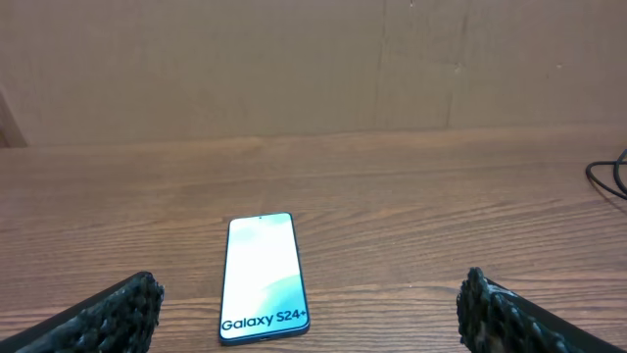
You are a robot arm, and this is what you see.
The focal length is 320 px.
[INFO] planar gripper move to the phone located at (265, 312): 4.1 centimetres left and 14.9 centimetres down
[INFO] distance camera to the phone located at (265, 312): 26.9 centimetres
